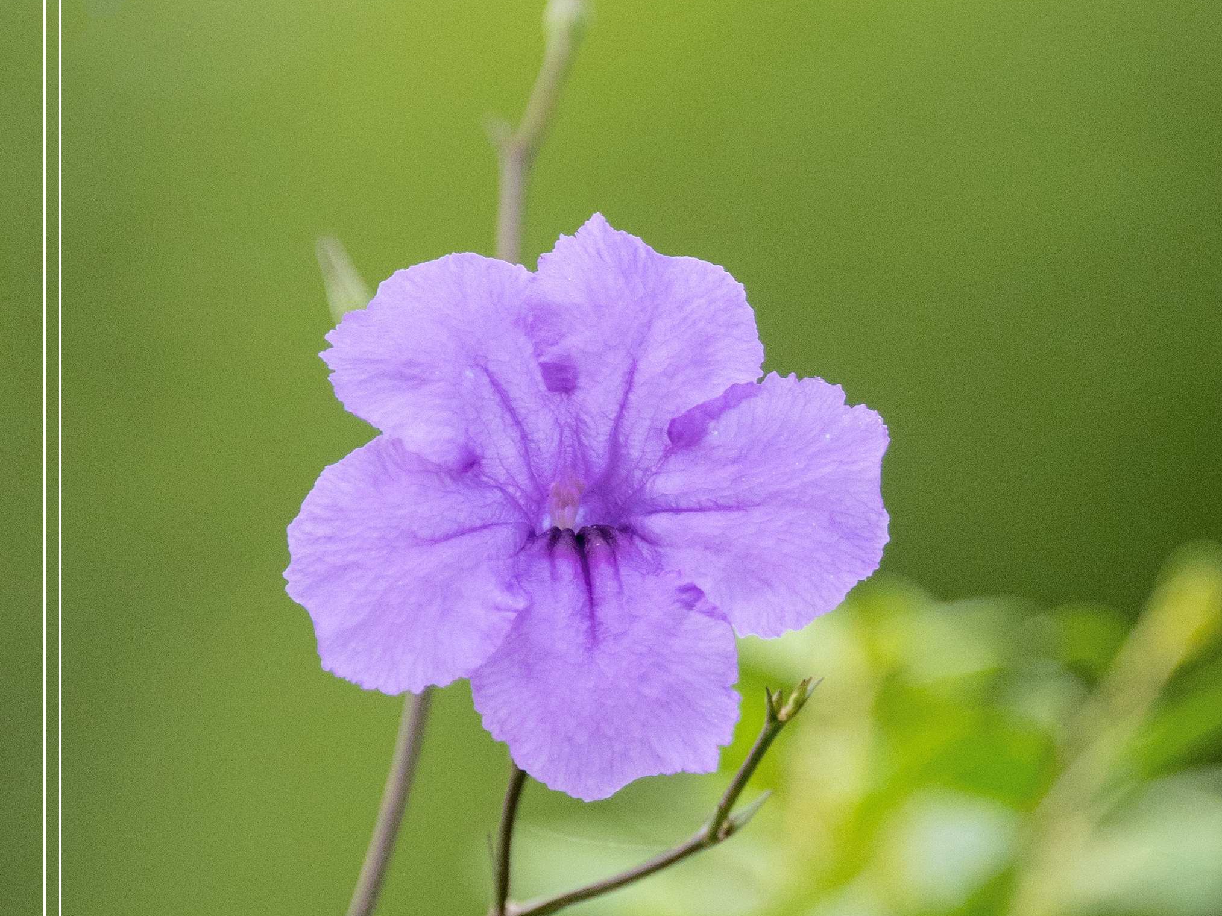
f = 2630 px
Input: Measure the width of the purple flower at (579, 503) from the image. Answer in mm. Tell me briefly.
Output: Approximately 45 millimetres.
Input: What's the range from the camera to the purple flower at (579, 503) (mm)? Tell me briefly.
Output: That's 212 millimetres.
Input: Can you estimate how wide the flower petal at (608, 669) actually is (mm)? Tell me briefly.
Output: The flower petal at (608, 669): about 20 millimetres.
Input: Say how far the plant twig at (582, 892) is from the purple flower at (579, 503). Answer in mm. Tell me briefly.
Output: My estimate is 32 millimetres.
